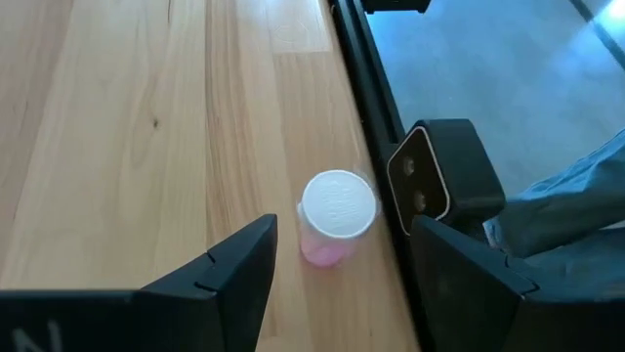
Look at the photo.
Which gripper-frame move puts the fingers right at the white cap @ (339,204)? Tell me briefly.
Answer:
It needs 0.1 centimeters to the left, 0.7 centimeters up and 0.8 centimeters forward.
